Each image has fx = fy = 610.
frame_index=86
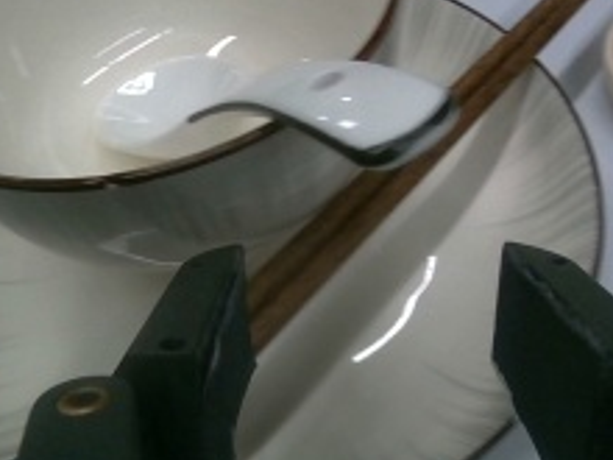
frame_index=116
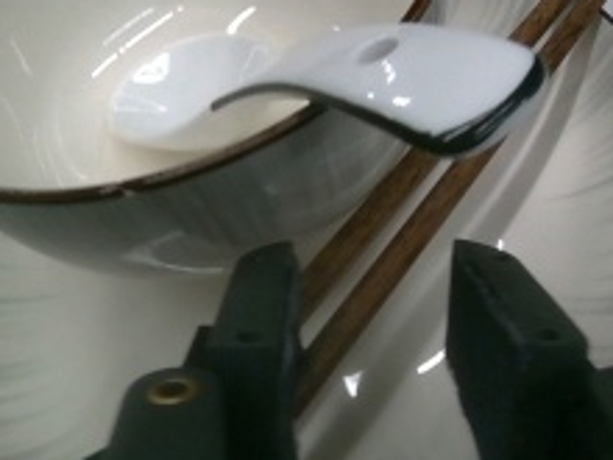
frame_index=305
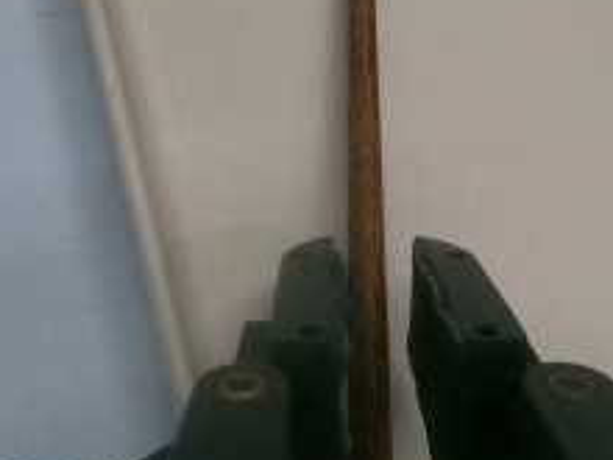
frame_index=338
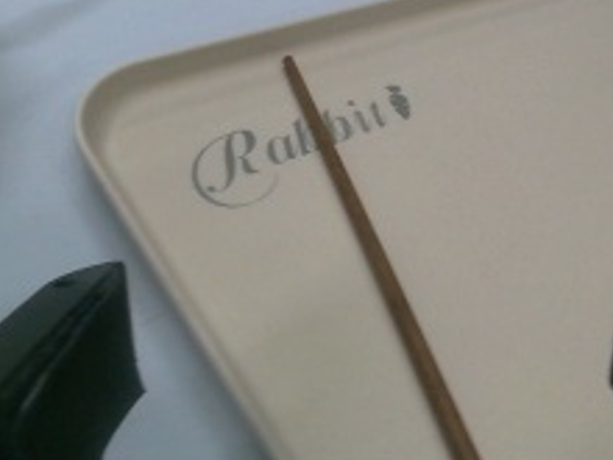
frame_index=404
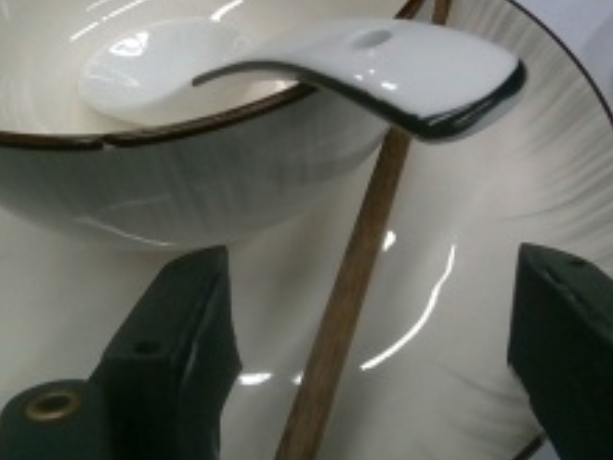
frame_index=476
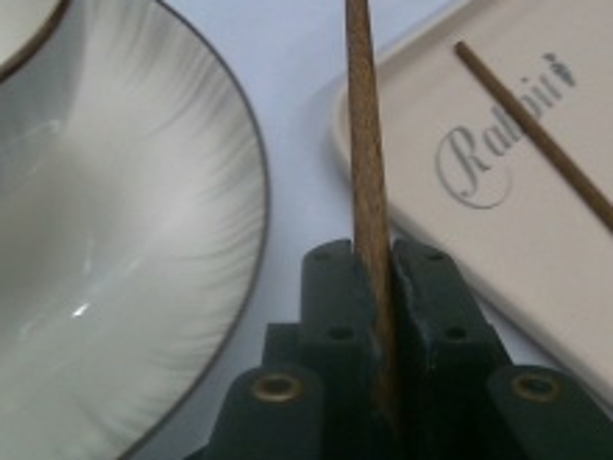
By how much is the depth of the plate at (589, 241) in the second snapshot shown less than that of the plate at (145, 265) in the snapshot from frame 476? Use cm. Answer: 3.0 cm.
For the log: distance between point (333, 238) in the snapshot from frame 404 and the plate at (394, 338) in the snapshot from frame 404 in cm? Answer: 3.2 cm.
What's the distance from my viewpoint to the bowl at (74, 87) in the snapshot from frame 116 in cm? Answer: 15.5 cm.
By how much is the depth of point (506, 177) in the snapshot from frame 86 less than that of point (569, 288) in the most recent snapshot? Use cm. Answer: 3.0 cm.
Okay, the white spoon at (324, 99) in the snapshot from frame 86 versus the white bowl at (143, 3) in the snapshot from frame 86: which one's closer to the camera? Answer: The white spoon.
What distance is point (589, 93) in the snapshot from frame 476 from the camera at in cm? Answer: 25.8 cm.
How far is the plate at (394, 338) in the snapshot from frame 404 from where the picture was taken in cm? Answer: 14.2 cm.
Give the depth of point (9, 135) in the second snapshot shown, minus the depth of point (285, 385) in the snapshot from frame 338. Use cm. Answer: -2.7 cm.
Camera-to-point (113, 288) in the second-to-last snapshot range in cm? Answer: 15.0 cm.
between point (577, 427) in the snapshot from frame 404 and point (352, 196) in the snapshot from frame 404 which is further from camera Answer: Point (352, 196) in the snapshot from frame 404.
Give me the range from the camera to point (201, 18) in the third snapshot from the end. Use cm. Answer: 26.3 cm.
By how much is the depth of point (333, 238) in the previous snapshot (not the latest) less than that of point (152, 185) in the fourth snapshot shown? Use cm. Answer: 4.3 cm.
